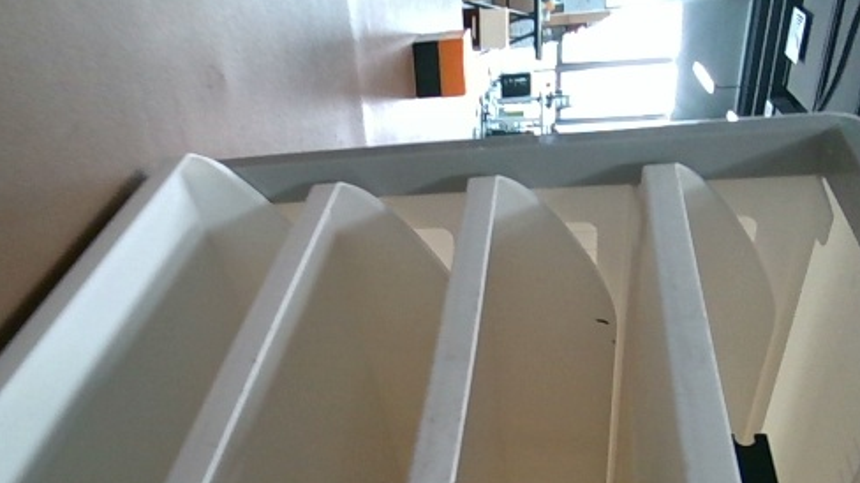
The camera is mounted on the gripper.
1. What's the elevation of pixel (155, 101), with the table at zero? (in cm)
0.0
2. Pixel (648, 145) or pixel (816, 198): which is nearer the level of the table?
pixel (648, 145)
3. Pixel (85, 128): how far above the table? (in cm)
0.0
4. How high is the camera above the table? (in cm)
18.0
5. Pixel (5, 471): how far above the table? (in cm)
2.2
